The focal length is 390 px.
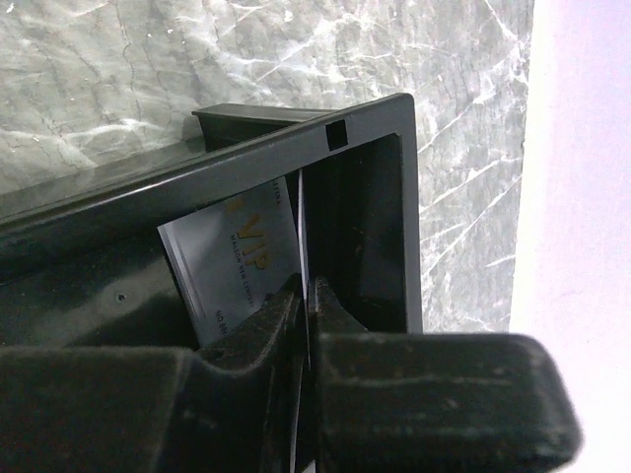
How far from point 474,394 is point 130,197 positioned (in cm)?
6.7

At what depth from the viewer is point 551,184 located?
381 mm

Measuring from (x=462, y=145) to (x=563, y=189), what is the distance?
15.6 cm

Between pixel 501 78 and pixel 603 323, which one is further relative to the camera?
pixel 603 323

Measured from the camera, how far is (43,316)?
13.5cm

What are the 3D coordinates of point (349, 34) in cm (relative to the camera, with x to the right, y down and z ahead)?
(1.3, -10.0, 19.4)

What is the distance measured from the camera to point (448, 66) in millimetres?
254

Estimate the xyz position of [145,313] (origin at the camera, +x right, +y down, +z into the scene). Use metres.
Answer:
(-0.073, 0.033, 0.159)

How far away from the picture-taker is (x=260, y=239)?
0.573 ft

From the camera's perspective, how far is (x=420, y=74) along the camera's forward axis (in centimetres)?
23.8

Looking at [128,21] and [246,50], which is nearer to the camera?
[128,21]

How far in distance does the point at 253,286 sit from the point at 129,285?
52mm

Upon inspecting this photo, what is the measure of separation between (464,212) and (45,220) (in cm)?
30.4

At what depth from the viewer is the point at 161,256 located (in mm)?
157

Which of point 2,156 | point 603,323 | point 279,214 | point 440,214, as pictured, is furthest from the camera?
point 603,323

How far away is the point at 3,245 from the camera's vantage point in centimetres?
6.1

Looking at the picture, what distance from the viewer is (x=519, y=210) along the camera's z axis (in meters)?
0.39
